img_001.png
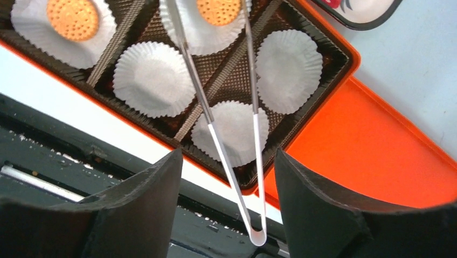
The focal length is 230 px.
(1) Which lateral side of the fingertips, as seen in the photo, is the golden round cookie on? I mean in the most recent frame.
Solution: Left
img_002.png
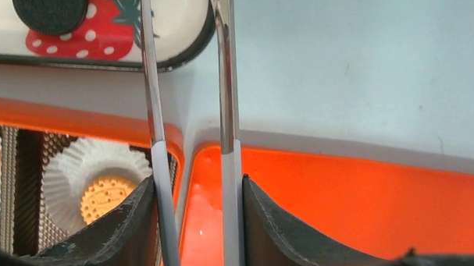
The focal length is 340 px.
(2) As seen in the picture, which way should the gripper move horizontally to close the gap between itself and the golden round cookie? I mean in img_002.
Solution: Left
